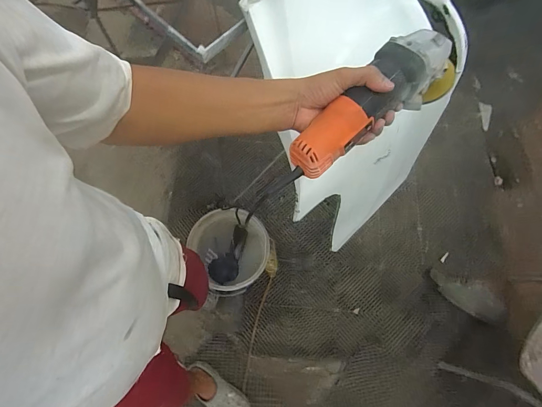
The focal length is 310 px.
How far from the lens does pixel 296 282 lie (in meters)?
1.408

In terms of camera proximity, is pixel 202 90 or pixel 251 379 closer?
pixel 202 90

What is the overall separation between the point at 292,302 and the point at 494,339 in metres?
0.835

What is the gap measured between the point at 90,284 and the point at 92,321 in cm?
3.7

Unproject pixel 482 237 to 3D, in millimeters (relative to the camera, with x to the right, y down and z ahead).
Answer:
(1039, 169, 1521)

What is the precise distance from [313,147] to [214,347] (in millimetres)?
1183

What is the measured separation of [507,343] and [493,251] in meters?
0.433

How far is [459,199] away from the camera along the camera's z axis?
1591 millimetres

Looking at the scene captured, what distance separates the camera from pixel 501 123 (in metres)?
1.722

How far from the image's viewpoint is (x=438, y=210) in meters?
1.558

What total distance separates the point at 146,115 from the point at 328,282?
120.6 cm

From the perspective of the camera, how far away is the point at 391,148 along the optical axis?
2.327ft

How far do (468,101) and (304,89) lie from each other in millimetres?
1675

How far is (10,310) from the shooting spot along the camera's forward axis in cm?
19.6

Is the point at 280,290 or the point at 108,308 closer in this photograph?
the point at 108,308

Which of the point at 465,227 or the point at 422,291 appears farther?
the point at 465,227

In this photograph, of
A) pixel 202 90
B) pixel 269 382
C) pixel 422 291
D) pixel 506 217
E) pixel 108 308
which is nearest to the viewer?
pixel 108 308

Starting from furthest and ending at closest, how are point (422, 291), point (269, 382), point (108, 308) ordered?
1. point (422, 291)
2. point (269, 382)
3. point (108, 308)

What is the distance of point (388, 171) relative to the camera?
798 millimetres

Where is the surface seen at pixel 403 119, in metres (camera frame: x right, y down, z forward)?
(0.283, -0.180, 0.663)

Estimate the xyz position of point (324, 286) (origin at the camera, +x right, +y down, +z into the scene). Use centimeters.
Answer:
(24.4, 37.8, 140.6)

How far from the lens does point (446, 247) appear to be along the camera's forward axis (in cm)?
148.3

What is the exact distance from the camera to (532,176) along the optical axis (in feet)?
5.349
